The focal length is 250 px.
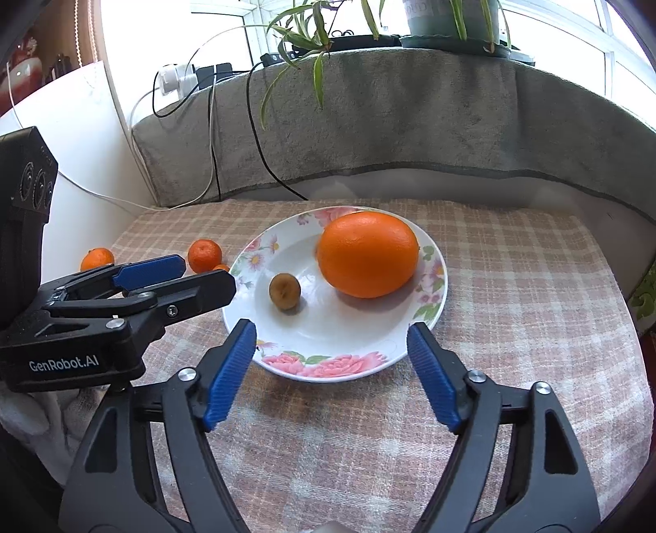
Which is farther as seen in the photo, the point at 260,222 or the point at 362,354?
the point at 260,222

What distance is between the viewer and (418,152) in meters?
0.28

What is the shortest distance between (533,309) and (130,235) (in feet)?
2.05

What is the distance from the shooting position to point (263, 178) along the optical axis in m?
0.37

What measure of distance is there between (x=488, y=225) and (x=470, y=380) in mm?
245

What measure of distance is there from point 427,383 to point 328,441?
8.8 centimetres

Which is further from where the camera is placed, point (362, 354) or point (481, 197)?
point (481, 197)

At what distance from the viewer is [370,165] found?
315 mm

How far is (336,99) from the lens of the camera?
0.861 feet

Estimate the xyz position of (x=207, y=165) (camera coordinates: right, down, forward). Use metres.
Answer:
(-0.211, -0.161, 0.377)

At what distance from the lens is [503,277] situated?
0.20m

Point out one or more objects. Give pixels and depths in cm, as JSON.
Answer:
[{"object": "white floral plate", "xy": [431, 294], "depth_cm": 16.7}, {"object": "mandarin", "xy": [204, 255], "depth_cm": 25.2}]

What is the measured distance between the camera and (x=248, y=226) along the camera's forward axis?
0.33m

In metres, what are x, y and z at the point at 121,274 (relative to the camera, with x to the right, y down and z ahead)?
(-0.141, 0.011, 0.127)

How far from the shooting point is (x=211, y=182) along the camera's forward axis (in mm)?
404

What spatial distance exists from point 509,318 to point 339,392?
5.84 inches

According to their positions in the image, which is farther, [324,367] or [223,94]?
[223,94]

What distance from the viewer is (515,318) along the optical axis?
16.4 centimetres
